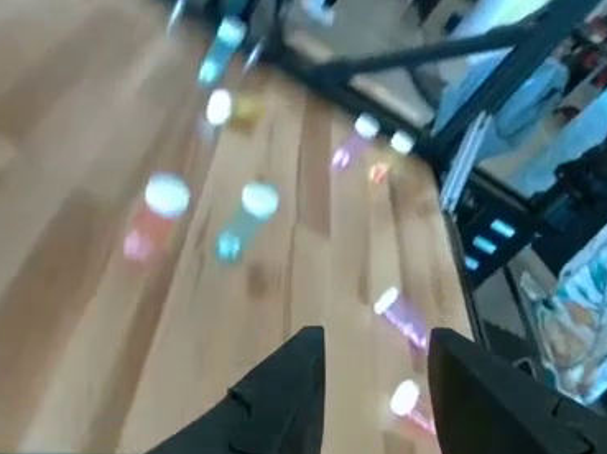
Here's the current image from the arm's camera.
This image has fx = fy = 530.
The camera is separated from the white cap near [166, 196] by 336 mm.
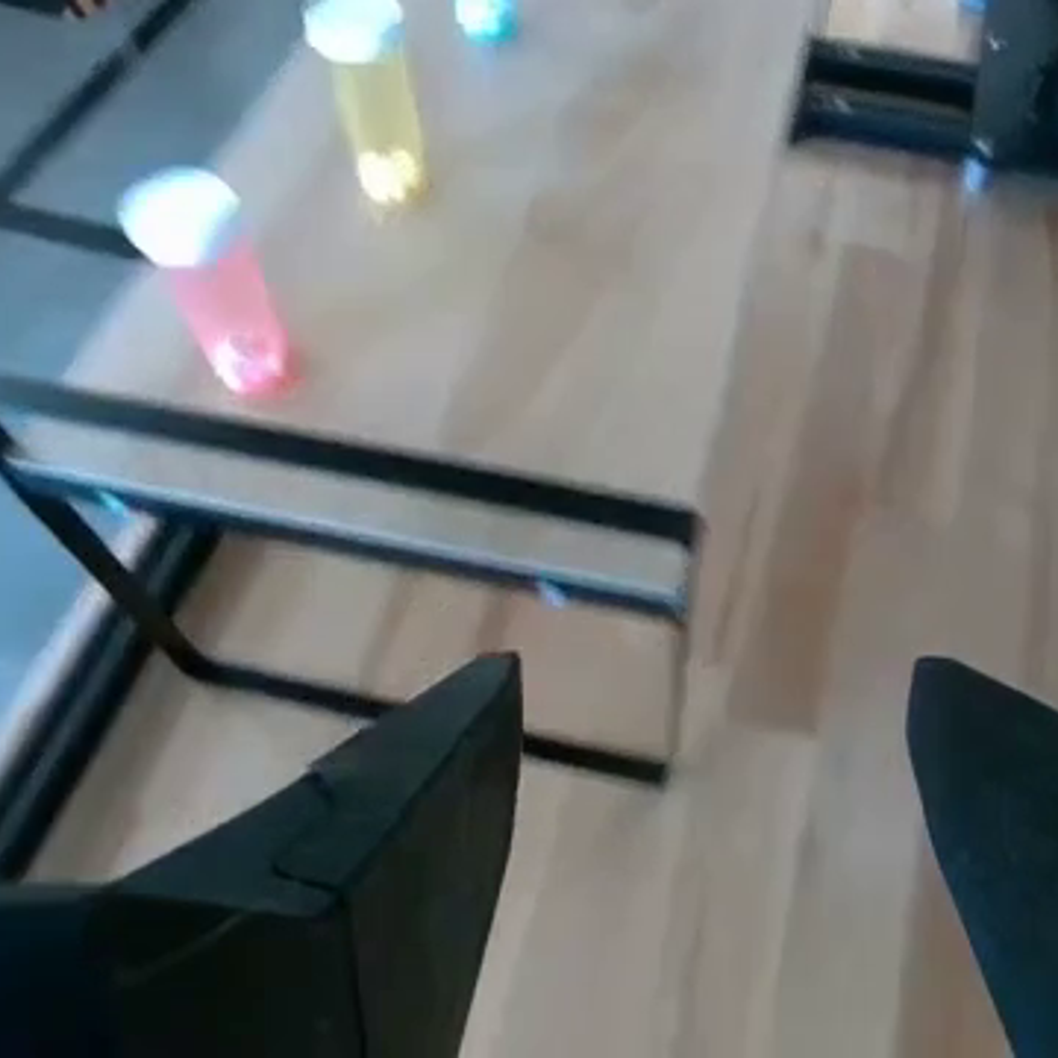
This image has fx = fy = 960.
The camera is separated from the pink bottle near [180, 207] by 236 mm.
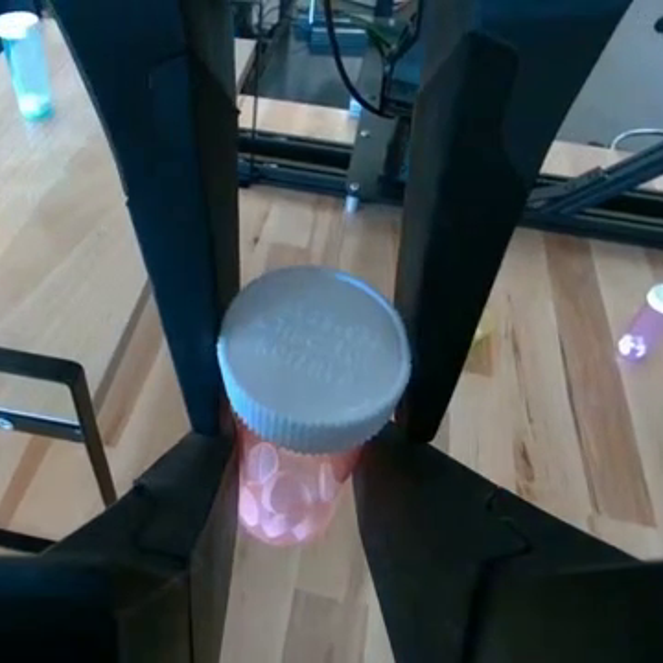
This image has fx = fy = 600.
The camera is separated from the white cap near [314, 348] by 79 mm.
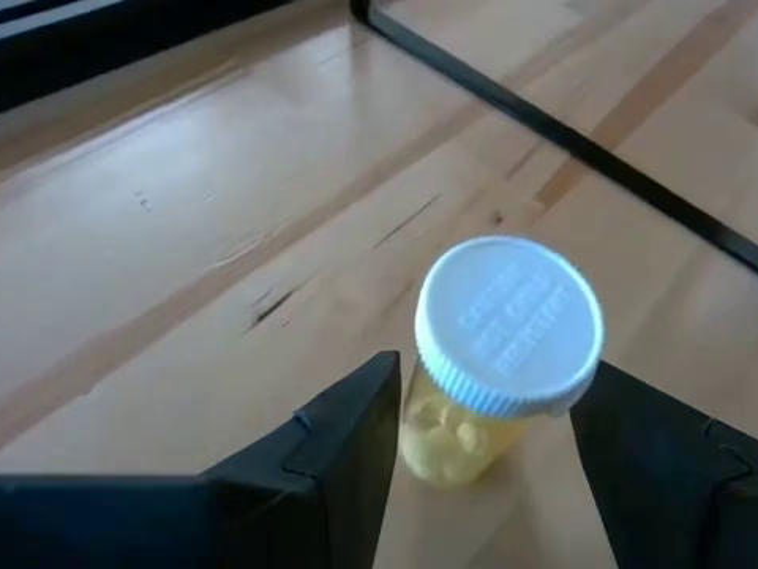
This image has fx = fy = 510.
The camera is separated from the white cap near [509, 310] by 74 mm.
